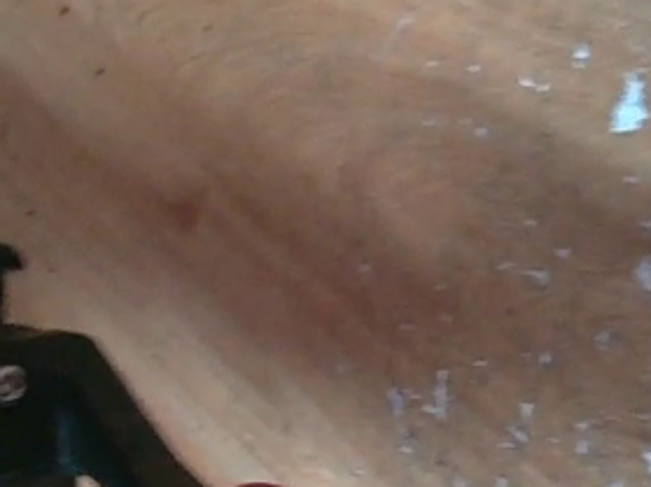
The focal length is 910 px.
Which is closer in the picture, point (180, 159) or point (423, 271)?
point (423, 271)

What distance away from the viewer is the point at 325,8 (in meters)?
0.35

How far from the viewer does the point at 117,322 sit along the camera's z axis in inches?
14.59

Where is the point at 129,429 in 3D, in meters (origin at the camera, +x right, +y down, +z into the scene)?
(-0.032, 0.030, 0.145)

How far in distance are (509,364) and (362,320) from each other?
0.06m

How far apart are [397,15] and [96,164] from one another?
0.15m

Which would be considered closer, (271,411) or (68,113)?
(271,411)

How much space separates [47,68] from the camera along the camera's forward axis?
438 millimetres

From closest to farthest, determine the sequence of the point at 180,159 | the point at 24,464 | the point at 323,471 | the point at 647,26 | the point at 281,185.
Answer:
the point at 24,464 → the point at 647,26 → the point at 323,471 → the point at 281,185 → the point at 180,159

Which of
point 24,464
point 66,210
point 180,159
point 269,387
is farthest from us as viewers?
point 66,210

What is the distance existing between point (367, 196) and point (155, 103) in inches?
4.70

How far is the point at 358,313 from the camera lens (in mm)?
309

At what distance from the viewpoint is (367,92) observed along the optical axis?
33.1 centimetres

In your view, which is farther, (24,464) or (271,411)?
(271,411)

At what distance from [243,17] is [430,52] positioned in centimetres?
9.1

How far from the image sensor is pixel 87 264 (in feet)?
1.28

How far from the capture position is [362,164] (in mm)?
324

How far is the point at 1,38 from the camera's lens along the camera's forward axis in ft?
1.53

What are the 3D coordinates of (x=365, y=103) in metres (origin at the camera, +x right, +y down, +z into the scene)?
(0.014, -0.049, 0.330)

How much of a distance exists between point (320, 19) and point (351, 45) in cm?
2.0

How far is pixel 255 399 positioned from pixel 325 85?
0.387ft

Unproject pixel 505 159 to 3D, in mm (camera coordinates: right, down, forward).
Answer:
(58, -26, 293)

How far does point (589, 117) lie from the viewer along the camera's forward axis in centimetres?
28.1
